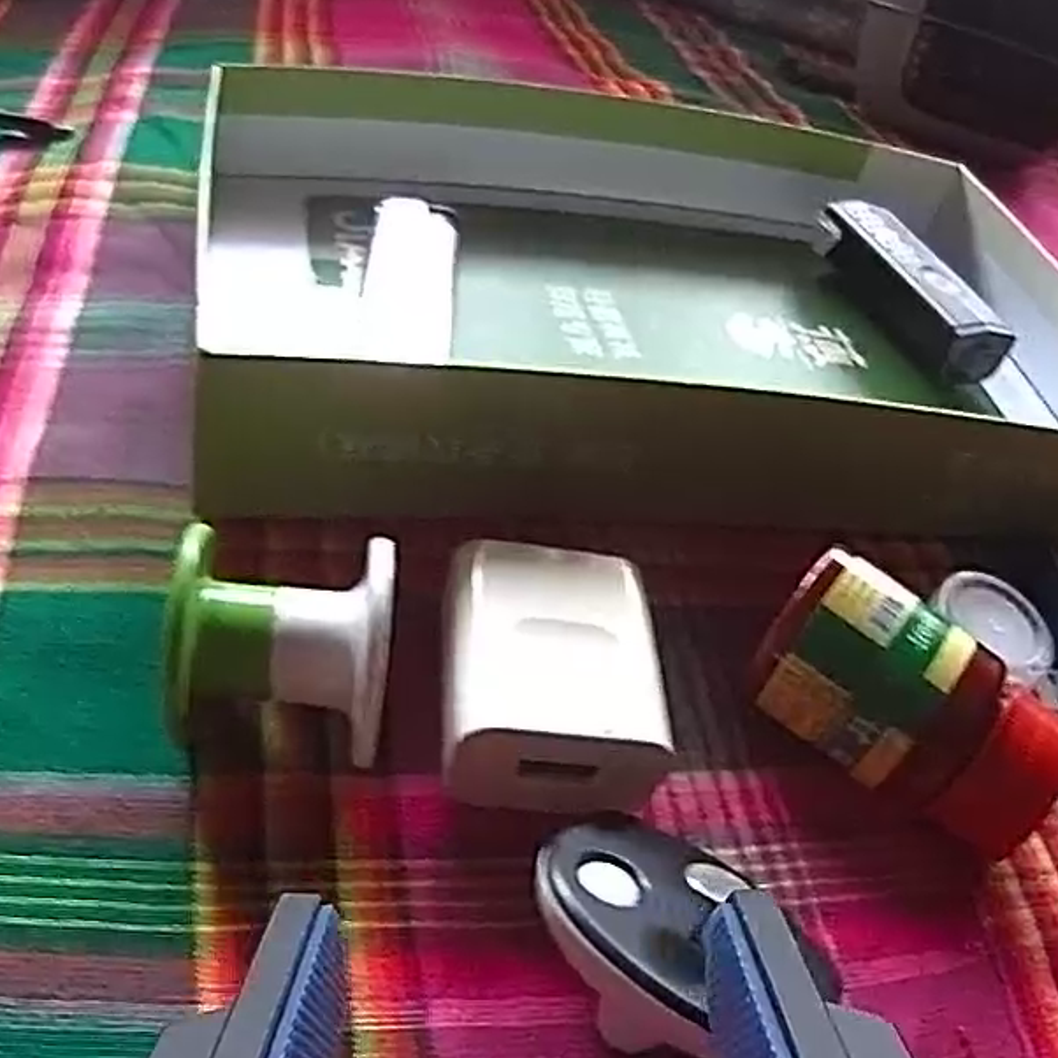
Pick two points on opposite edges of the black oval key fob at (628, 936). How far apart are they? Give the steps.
Physical size ~ 3.1 cm
Endpoints: (606, 1039), (653, 828)
Size in pixels = sqrt((653 - 606)**2 + (1039 - 828)**2) = 216 px
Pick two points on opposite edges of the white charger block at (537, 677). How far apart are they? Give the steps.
Physical size ~ 3.3 cm
Endpoints: (445, 677), (659, 677)
Size in pixels = 659 - 445 = 214 px
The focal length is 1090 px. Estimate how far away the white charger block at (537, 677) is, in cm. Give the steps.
Distance from the camera = focal length * physical size / size in pixels = 1090 * 3.3 / 214 = 16.8 cm
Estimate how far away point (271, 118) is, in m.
0.268
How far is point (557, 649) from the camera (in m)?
0.165
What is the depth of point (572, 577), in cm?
17.6
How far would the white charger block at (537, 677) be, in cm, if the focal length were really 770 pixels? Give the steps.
Distance from the camera = focal length * physical size / size in pixels = 770 * 3.3 / 214 = 11.9 cm
